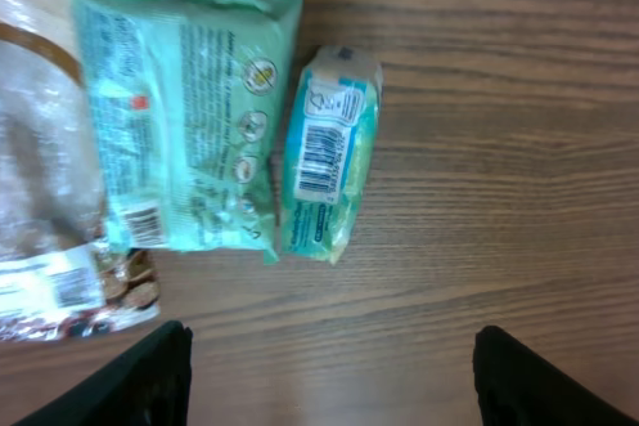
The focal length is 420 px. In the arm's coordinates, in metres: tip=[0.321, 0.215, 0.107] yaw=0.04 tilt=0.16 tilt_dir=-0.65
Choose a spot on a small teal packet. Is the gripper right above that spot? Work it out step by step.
Small teal packet: pixel (325, 156)
Going straight down, the gripper lands at: (320, 197)
Error right in the picture ≈ 0.003 m
Error up in the picture ≈ 0.016 m
Picture right, in the arm's axes = (cos(yaw), sin(yaw)) = (cos(0.04), sin(0.04)) = (0.999, 0.040)
Picture up, in the arm's axes = (-sin(yaw), cos(yaw)) = (-0.040, 0.999)
Move = error right × picture right + error up × picture up = 0.003 × (0.999, 0.040) + 0.016 × (-0.040, 0.999) = (0.002, 0.016) m
New position = tip + move = (0.321, 0.215) + (0.002, 0.016) = (0.323, 0.231) m
Length of the move = √(0.002² + 0.016²) = 0.016 m
Lined up (within 0.02 m)? 0.016 < 0.02, so yes
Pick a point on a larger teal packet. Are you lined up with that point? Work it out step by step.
Larger teal packet: pixel (185, 116)
Going straight down, the gripper lands at: (320, 197)
Error right in the picture ≈ -0.048 m
Error up in the picture ≈ 0.024 m
Picture right, in the arm's axes = (cos(yaw), sin(yaw)) = (cos(0.04), sin(0.04)) = (0.999, 0.040)
Picture up, in the arm's axes = (-sin(yaw), cos(yaw)) = (-0.040, 0.999)
Move = error right × picture right + error up × picture up = -0.048 × (0.999, 0.040) + 0.024 × (-0.040, 0.999) = (-0.049, 0.022) m
New position = tip + move = (0.321, 0.215) + (-0.049, 0.022) = (0.272, 0.237) m
Length of the move = √((-0.049)² + 0.022²) = 0.054 m
Lined up (within 0.02 m)? 0.054 ≥ 0.02, so no
